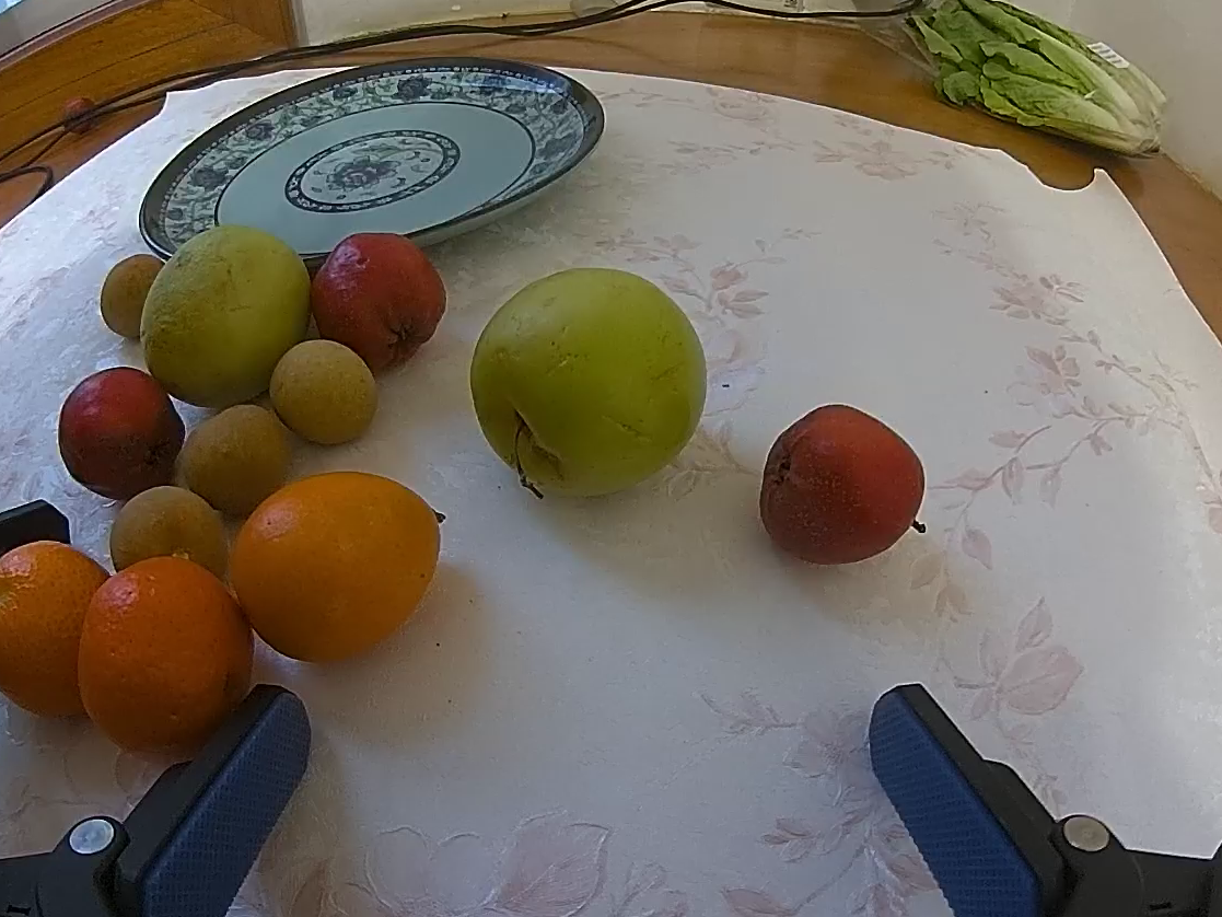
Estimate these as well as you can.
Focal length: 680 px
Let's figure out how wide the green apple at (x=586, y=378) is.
Roughly 4.5cm
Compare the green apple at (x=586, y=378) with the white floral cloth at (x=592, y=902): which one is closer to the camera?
The white floral cloth
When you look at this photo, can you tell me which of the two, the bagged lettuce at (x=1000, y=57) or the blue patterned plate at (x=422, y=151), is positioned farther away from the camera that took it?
The bagged lettuce
